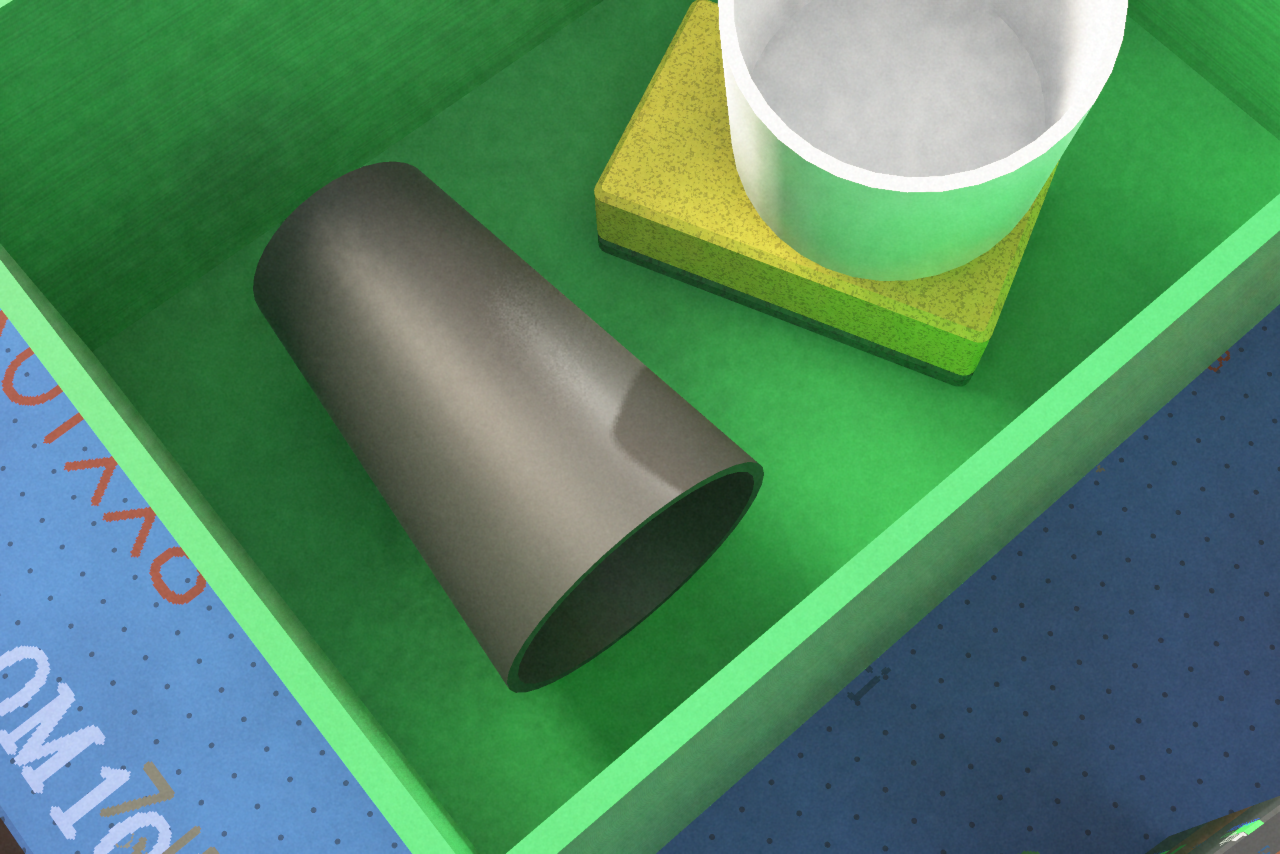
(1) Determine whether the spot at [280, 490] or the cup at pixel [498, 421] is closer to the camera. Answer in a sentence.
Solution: Between the spot at [280, 490] and the cup at pixel [498, 421], the one closer to the camera is the cup at pixel [498, 421].
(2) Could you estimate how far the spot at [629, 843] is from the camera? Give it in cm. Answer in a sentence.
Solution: The spot at [629, 843] lies at roughly 27.9 centimetres from the camera.
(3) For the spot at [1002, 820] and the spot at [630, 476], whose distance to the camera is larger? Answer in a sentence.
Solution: Between the spot at [1002, 820] and the spot at [630, 476], the greater distance from the camera belongs to the spot at [1002, 820].
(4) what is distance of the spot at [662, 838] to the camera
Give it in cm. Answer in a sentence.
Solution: From the lens, the spot at [662, 838] is about 31.8 centimetres away.
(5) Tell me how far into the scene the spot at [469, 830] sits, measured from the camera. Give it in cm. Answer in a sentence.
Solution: The spot at [469, 830] has a depth from the camera of 33.4 centimetres.
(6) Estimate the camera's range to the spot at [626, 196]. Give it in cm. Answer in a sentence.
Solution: In camera coordinates, the spot at [626, 196] has a depth of 36.5 centimetres.
